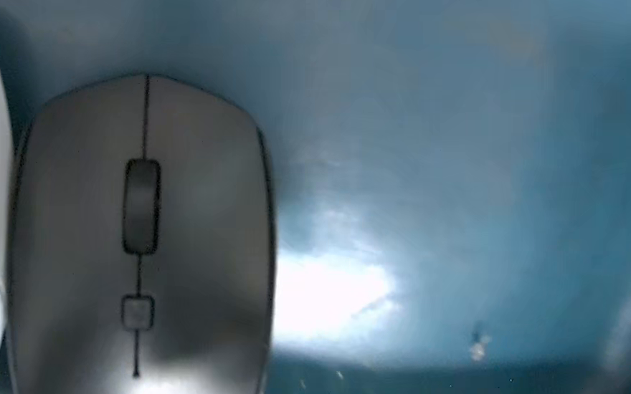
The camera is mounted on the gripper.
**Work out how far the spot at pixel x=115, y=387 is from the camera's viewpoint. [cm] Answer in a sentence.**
The spot at pixel x=115, y=387 has a depth from the camera of 9 cm.

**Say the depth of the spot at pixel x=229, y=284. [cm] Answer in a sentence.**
The camera is separated from the spot at pixel x=229, y=284 by 9 cm.

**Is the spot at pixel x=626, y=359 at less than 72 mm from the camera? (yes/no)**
no

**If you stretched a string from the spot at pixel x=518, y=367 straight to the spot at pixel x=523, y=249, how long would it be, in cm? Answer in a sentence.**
The Euclidean distance from the spot at pixel x=518, y=367 to the spot at pixel x=523, y=249 measures 3 cm.

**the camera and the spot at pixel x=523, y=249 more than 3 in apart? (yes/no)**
yes

